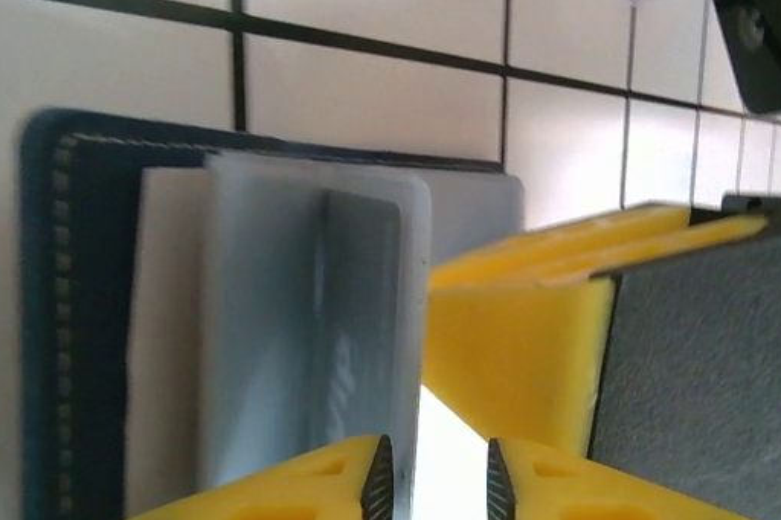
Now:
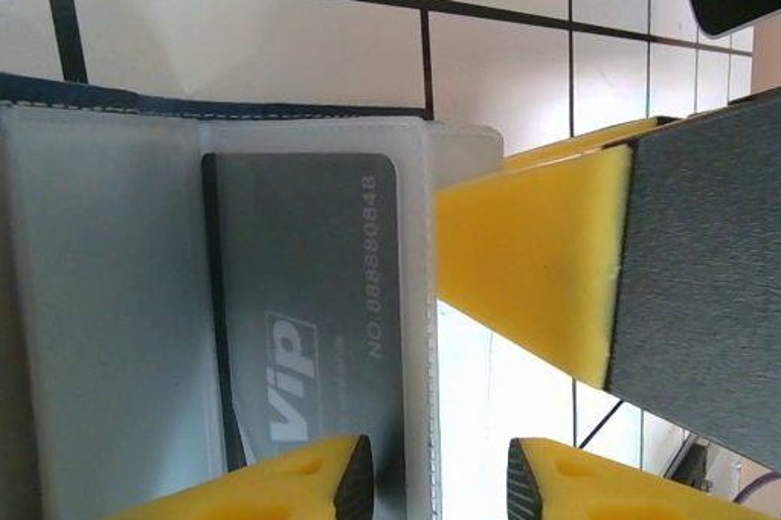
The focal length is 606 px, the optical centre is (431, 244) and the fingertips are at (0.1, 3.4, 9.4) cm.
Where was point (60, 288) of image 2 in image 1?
[226, 291]
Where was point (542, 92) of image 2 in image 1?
[598, 150]
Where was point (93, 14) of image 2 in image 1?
[261, 74]
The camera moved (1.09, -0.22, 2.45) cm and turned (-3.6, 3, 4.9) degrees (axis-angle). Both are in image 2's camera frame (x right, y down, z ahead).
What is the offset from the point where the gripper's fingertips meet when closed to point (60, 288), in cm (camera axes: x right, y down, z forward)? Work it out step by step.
Same point in image 1: (226, 291)
Lens distortion: small
Without the rotation = (226, 291) rotated by (3.6, -3, -4.9) degrees = (194, 272)
Shift in x = 194 - 60 = 134 px
Pixels from centre = 194 - 431 = -237 px
Depth = (focal length * move right - pixels from centre * move ahead) / shift = (606 * 1.09 - (-237) * 2.45) / 134 = (660.54 - (-580.65)) / 134 = 1241.19 / 134 = 9.3 cm
Right of the camera = (x - centre x) * depth / focal length = (60 - 431) * 9.3 / 606 = -5.7 cm
Down from the camera = (y - centre y) * depth / focal length = (288 - 244) * 9.3 / 606 = 0.7 cm
Offset = (right, down, depth) - fingertips = (-5.7, 0.7, 9.3) - (0.1, 3.4, 9.4) = (-5.8, -2.7, -0.1) cm
Is that point where the fingertips would close? no
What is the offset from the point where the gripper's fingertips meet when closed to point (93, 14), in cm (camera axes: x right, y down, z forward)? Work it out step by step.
Same point in image 1: (261, 74)
Lens distortion: small
Without the rotation = (261, 74) rotated by (3.6, -3, -4.9) degrees = (206, 46)
Shift in x = 206 - 93 = 113 px
Pixels from centre = 206 - 431 = -225 px
Depth = (focal length * move right - pixels from centre * move ahead) / shift = (606 * 1.09 - (-225) * 2.45) / 113 = (660.54 - (-551.25)) / 113 = 1211.79 / 113 = 10.7 cm
Right of the camera = (x - centre x) * depth / focal length = (93 - 431) * 10.7 / 606 = -6.0 cm
Down from the camera = (y - centre y) * depth / focal length = (14 - 244) * 10.7 / 606 = -4.1 cm
Offset = (right, down, depth) - fingertips = (-6.0, -4.1, 10.7) - (0.1, 3.4, 9.4) = (-6.1, -7.5, 1.3) cm
Is that point where the fingertips would close? no
